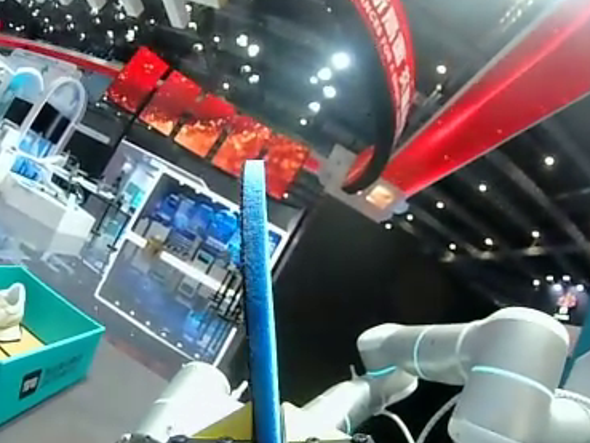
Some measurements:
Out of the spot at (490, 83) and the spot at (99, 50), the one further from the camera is the spot at (99, 50).
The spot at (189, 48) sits 20 ft from the camera.
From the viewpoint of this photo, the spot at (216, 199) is 21 ft away.
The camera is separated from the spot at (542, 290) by 20 ft.
